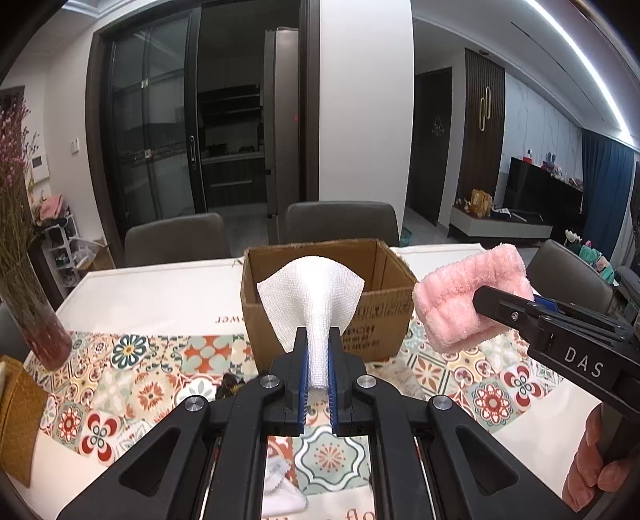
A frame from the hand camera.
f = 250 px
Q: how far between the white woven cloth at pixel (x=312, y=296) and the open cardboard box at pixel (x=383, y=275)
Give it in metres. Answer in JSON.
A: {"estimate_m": 0.31}
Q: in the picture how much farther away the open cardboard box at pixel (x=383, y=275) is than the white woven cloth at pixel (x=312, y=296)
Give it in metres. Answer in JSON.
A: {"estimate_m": 0.29}
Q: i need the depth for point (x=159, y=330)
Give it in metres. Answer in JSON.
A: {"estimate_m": 0.43}
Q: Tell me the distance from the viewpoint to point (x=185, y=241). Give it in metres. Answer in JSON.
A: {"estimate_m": 0.67}
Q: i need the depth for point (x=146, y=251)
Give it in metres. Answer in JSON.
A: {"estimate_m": 0.65}
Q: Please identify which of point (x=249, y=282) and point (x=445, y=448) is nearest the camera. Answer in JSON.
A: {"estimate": "point (x=445, y=448)"}
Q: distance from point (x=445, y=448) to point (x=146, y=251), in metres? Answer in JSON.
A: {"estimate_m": 0.84}
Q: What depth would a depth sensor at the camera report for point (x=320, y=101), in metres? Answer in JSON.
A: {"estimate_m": 1.13}
